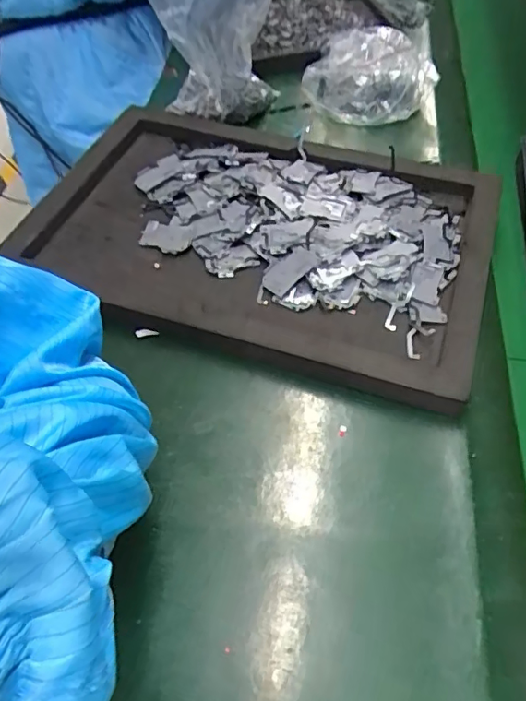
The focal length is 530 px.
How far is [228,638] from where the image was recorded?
1.023 feet

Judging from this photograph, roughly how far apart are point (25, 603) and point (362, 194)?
0.455 m

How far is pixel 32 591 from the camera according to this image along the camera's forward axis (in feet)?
0.448

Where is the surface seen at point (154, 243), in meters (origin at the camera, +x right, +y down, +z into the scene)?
(-0.099, -0.099, 0.494)

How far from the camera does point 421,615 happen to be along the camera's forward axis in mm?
314

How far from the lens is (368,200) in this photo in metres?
0.499

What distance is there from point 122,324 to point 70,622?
0.331 metres

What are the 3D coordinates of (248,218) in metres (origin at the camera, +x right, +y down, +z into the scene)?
(-0.013, -0.124, 0.499)

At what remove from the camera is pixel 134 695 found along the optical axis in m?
0.296

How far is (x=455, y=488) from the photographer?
0.362 m

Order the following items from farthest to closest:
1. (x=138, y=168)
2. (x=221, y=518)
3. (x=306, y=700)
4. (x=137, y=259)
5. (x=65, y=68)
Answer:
(x=65, y=68)
(x=138, y=168)
(x=137, y=259)
(x=221, y=518)
(x=306, y=700)

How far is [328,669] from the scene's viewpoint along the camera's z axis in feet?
0.985

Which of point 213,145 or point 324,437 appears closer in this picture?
point 324,437

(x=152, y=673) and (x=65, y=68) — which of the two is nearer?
(x=152, y=673)

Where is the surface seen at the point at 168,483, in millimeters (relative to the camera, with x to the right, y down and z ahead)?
(-66, 94, 373)

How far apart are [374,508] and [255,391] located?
0.412 ft

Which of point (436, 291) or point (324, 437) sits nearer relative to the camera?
point (324, 437)

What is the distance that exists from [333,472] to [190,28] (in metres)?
0.474

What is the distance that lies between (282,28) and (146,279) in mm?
436

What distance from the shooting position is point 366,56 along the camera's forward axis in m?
0.564

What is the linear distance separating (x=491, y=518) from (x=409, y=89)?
0.458 meters

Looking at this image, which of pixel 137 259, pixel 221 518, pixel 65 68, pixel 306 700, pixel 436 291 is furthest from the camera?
pixel 65 68

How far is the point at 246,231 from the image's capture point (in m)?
0.487
